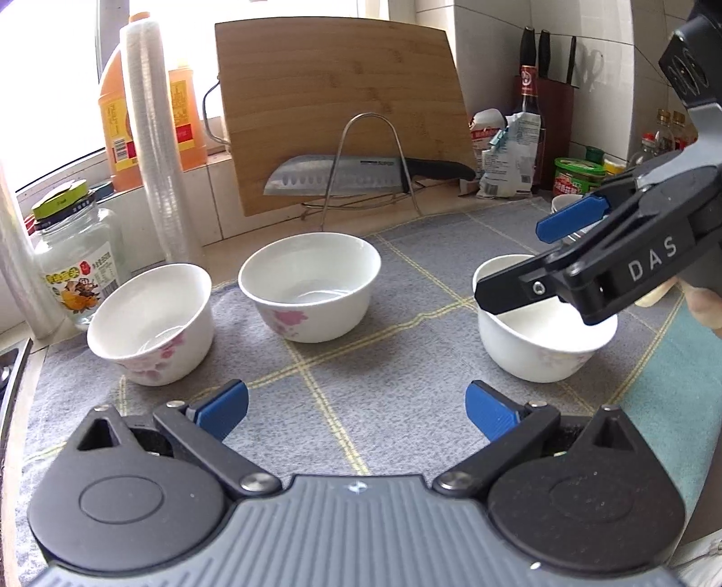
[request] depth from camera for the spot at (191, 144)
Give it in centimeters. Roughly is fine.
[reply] The depth is 36 cm.
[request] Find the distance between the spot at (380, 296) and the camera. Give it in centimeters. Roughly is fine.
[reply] Its depth is about 30 cm.
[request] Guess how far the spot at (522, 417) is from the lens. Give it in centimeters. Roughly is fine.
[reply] I'd say 9 cm.
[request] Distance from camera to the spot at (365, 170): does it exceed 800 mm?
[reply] No
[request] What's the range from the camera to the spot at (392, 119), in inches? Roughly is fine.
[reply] I'd estimate 15 in.
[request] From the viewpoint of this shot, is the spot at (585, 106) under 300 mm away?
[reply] No
